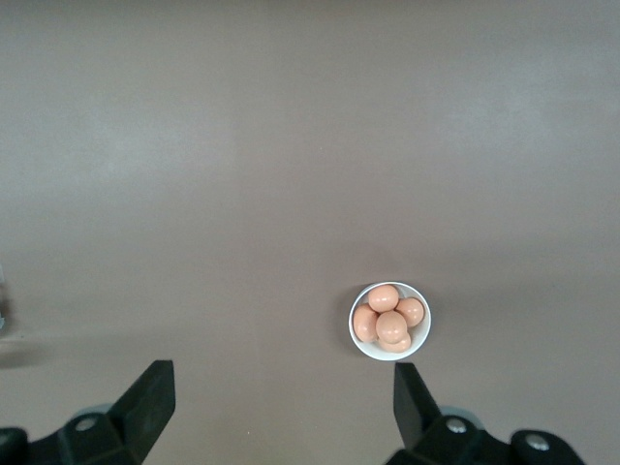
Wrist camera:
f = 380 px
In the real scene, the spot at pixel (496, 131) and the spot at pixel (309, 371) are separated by 46.5 cm, point to point.
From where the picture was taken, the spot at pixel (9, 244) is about 56.5 cm away.
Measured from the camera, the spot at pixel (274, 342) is 58.9 cm away.
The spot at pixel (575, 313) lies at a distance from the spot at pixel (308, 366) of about 43.2 cm.
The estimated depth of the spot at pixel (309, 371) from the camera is 59.6 cm.
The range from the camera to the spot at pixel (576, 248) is 57.4 cm.
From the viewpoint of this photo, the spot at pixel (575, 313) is 58.8 cm away.
